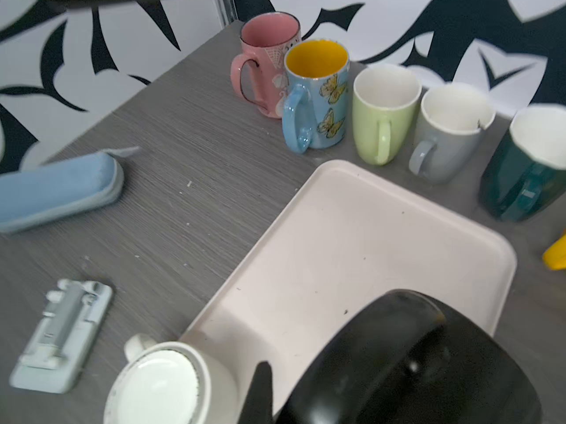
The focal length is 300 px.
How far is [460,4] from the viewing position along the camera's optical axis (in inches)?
17.01

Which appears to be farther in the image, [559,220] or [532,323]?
[559,220]

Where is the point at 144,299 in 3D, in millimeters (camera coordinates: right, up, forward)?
(-165, -100, 373)

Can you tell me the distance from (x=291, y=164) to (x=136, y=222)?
232 mm

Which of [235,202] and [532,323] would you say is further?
[235,202]

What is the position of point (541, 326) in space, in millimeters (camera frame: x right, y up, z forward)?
(275, -114, 283)

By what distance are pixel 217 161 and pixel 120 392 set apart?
314 millimetres

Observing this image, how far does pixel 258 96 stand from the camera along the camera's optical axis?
485 millimetres

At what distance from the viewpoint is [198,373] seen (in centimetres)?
23.9

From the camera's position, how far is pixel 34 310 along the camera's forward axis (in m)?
0.388

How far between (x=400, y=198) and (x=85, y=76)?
59.6 centimetres

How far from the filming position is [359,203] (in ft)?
1.297

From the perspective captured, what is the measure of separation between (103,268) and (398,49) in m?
0.576

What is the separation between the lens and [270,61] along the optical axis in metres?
0.423

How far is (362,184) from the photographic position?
41.1 centimetres

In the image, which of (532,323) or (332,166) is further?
(332,166)

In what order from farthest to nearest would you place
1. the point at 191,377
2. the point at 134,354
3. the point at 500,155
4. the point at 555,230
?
the point at 555,230, the point at 500,155, the point at 134,354, the point at 191,377

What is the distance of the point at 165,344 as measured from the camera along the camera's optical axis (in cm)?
25.9

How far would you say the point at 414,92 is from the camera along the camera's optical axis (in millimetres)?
360

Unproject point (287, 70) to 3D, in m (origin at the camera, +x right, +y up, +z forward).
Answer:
(0.008, 0.166, 0.380)

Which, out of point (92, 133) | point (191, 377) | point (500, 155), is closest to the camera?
point (191, 377)

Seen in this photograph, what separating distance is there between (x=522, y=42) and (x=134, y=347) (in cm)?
60.7

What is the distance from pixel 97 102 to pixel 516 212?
71.5cm
